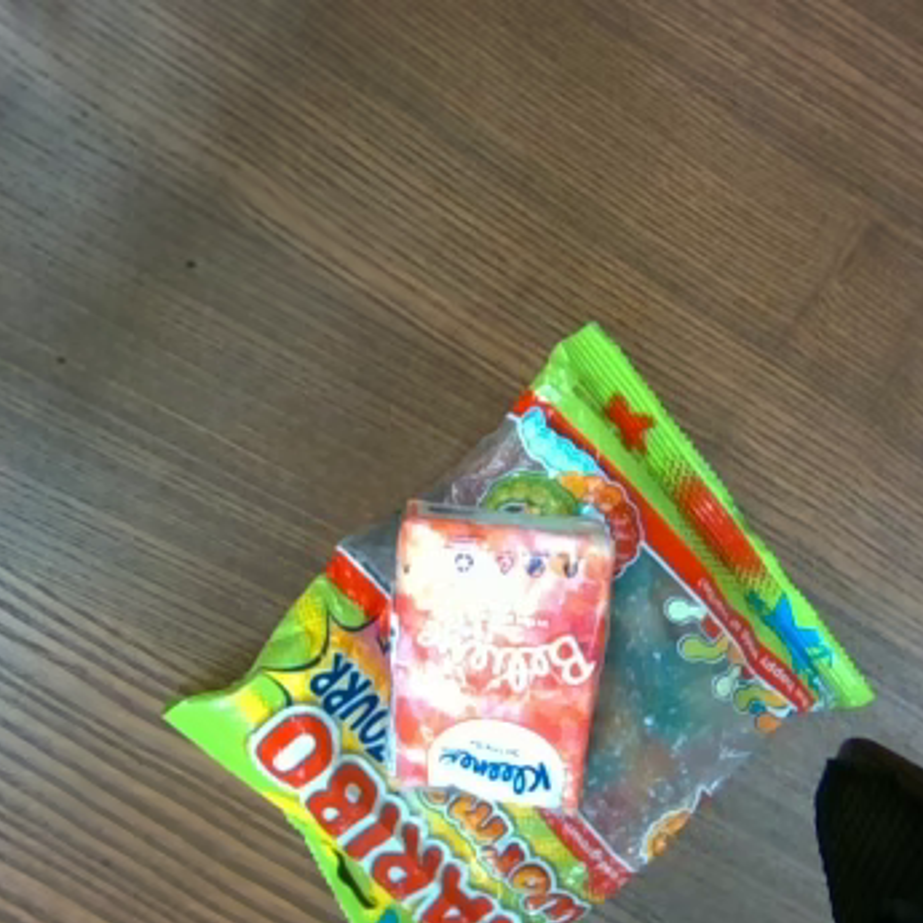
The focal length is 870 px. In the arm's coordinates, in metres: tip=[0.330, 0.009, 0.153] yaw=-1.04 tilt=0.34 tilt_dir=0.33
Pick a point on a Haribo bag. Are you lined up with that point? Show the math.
Haribo bag: pixel (464, 878)
Where the gripper would land: (351, 525)
Error right in the image ≈ 0.033 m
Error up in the image ≈ -0.098 m
Image right, in the arm's axes = (cos(yaw), sin(yaw)) = (cos(-1.04), sin(-1.04)) = (0.506, -0.862)
Image up, in the arm's axes = (-sin(yaw), cos(yaw)) = (0.862, 0.506)
Move = error right × image right + error up × image up = 0.033 × (0.506, -0.862) + (-0.098) × (0.862, 0.506) = (-0.068, -0.078) m
New position = tip + move = (0.330, 0.009) + (-0.068, -0.078) = (0.262, -0.069) m
Distance to move = √((-0.068)² + (-0.078)²) = 0.103 m
Lined up (within 0.02 m)? 0.103 ≥ 0.02, so no
